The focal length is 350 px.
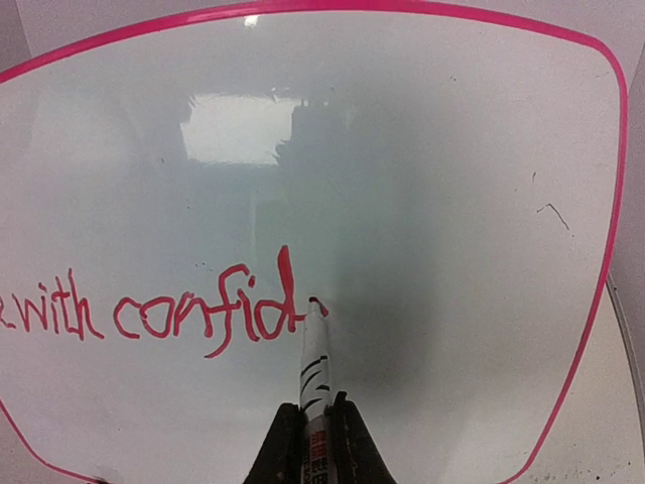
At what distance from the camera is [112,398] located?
17.8cm

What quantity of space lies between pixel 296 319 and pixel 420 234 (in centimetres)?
6.9

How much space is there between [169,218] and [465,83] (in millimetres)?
143

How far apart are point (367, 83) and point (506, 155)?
71mm

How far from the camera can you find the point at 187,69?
127 mm

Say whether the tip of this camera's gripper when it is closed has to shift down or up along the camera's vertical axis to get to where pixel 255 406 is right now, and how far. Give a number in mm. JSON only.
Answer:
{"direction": "down", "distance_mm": 38}

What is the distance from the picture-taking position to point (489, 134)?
0.136 metres

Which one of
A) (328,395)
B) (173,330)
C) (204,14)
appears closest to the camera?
(328,395)

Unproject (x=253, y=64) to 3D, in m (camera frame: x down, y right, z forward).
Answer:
(-0.074, -0.025, 0.128)

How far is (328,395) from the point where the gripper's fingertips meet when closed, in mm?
8

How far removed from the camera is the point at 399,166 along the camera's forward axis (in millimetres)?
141

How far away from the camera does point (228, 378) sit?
0.171 metres

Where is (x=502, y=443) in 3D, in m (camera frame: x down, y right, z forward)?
(0.140, 0.132, 0.194)

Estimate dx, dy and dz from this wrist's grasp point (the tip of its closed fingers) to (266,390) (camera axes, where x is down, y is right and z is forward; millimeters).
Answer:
(26, -28, 79)

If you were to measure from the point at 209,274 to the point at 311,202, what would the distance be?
0.188ft

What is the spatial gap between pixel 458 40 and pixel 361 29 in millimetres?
43

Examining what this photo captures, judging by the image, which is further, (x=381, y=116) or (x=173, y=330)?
(x=173, y=330)

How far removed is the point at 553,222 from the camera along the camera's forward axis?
0.148m

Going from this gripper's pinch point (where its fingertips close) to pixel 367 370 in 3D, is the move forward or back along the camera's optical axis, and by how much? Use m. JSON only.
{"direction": "forward", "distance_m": 0.076}

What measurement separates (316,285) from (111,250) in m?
0.101

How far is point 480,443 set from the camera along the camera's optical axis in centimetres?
19.2

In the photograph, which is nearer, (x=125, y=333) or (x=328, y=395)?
(x=328, y=395)

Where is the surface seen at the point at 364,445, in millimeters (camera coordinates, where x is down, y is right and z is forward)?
(45, 11, 69)

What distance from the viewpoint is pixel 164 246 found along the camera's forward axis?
150 mm

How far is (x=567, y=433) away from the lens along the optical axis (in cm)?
23.6

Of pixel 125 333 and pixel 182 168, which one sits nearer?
pixel 182 168

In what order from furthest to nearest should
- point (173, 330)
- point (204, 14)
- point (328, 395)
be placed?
point (173, 330) > point (204, 14) > point (328, 395)
